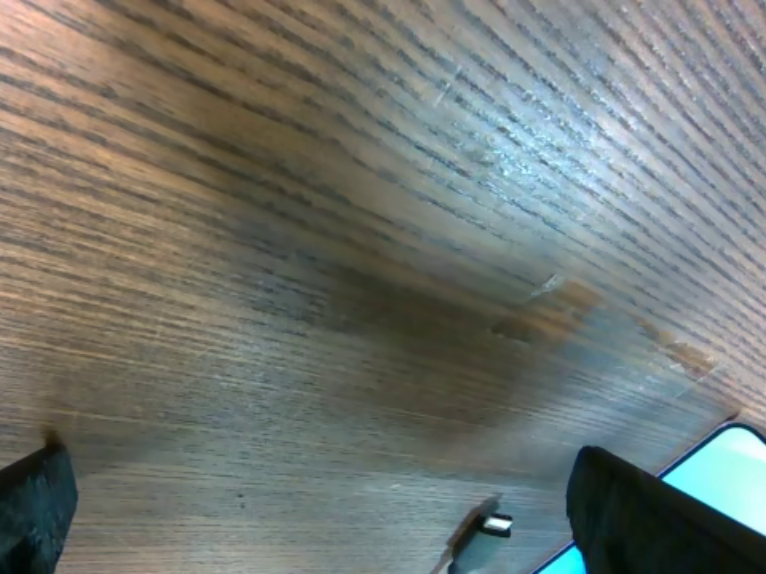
Query: Along the direction of approach, how far does the phone located at (736, 471) lie ahead of the tips? [cm]
Result: ~6.0cm
Query: how much do i slide the jaws over and up or down so they're lined up on the phone located at (736, 471)
[cm]
Result: Right by 14.1cm / down by 6.1cm
